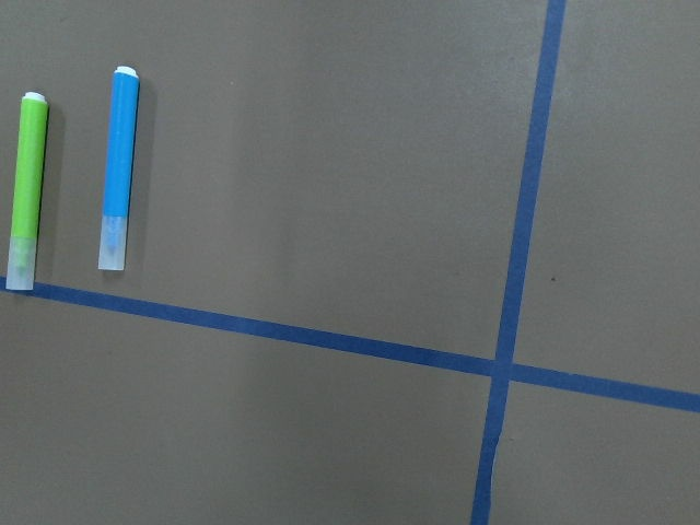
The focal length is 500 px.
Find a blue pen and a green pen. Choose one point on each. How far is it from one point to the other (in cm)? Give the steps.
Blue pen: pixel (125, 81), depth ≈ 32.8 cm
Green pen: pixel (35, 108), depth ≈ 33.6 cm
Difference in the image plane ≈ 6.6 cm
Depth difference = 33.6 - 32.8 = 0.8 cm
Straight-line distance = √(difference in the image plane² + depth difference²) = √(6.6² + 0.8²) = 6.6 cm
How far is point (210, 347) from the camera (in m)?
0.32
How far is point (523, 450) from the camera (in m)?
0.29
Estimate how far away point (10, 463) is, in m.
0.34
